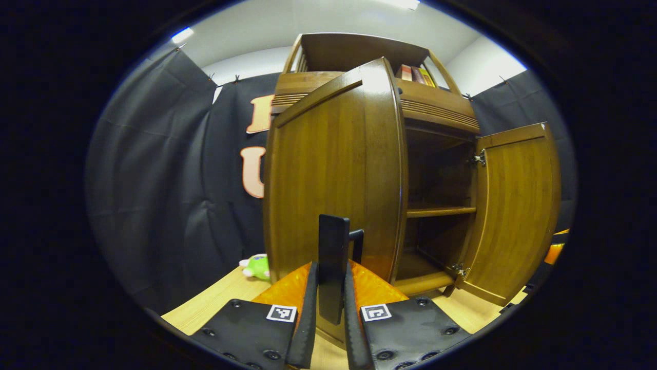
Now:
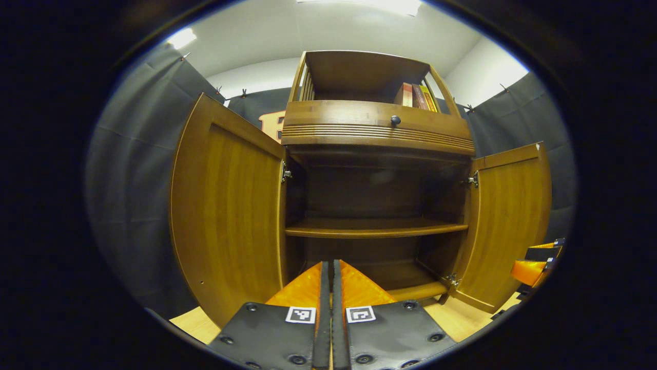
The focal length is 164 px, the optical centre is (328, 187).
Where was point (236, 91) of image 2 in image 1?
[229, 77]
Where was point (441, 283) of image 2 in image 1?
[446, 274]
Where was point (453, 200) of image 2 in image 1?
[457, 181]
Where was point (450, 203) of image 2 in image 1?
[454, 185]
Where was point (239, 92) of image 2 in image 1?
[232, 78]
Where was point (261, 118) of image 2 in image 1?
[253, 101]
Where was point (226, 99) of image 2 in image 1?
[218, 86]
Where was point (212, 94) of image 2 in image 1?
[204, 80]
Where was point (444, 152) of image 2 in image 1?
[449, 127]
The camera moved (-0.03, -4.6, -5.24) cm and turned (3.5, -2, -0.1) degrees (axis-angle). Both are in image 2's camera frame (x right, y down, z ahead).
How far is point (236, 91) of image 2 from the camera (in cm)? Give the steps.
Match in image 1: (229, 77)
Lens distortion: too large to triangulate
Estimated depth ≈ 105.0 cm
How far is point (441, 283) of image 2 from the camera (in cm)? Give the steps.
Match in image 1: (446, 274)
Lens distortion: too large to triangulate
Estimated depth ≈ 40.1 cm
